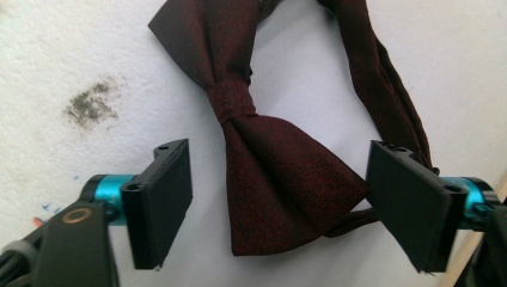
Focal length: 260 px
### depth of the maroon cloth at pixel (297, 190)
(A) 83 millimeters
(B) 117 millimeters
A

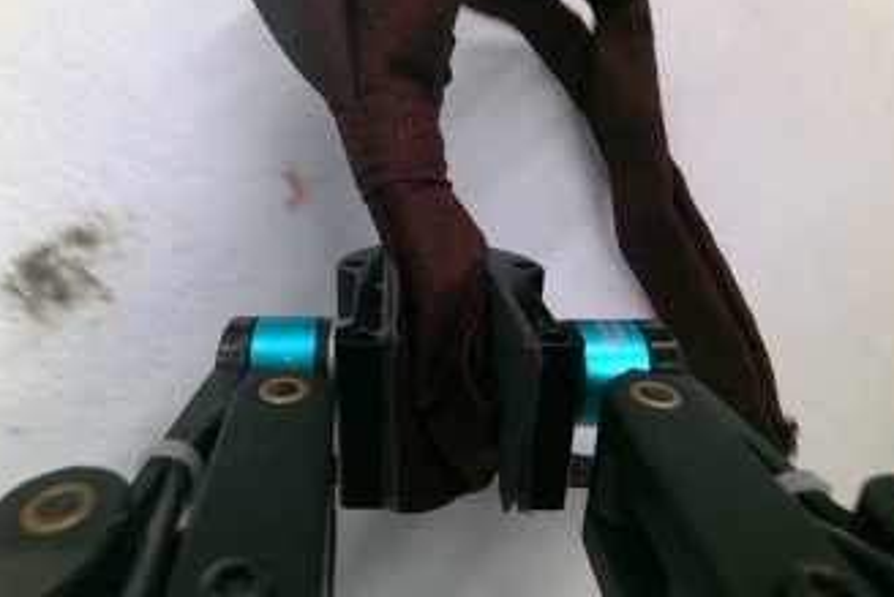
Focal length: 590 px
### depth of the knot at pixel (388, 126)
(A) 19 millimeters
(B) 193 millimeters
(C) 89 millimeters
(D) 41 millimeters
C

